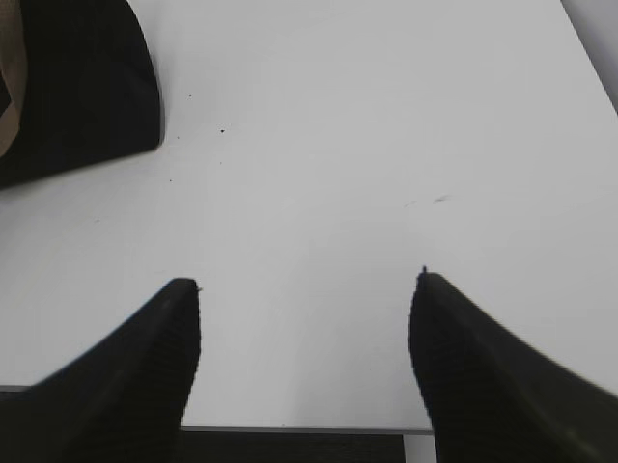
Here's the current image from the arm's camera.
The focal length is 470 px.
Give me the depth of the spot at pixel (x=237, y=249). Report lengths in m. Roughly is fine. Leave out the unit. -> 0.37
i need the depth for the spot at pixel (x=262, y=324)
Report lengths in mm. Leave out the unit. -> 339
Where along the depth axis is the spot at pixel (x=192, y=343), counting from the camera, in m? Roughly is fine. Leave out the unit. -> 0.11
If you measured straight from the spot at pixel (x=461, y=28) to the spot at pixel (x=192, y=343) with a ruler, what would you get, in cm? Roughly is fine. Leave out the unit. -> 48
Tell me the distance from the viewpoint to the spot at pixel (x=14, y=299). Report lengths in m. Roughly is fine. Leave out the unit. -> 0.36
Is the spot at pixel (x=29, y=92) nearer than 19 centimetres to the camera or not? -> no
